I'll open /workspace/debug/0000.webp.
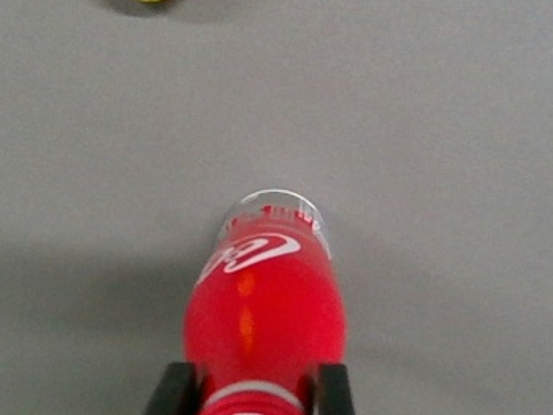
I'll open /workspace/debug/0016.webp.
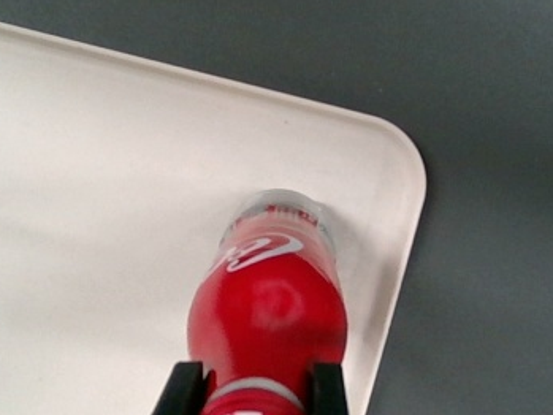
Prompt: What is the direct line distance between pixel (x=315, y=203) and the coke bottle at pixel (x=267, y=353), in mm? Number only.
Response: 175

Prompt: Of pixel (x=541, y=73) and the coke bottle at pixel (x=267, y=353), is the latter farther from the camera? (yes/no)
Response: no

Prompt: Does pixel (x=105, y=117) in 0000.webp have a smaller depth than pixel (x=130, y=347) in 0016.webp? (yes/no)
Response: yes

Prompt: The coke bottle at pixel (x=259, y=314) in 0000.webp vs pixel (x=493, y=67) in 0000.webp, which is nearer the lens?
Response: coke bottle at pixel (x=259, y=314) in 0000.webp

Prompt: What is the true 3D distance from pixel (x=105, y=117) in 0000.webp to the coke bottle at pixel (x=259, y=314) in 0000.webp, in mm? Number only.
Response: 162

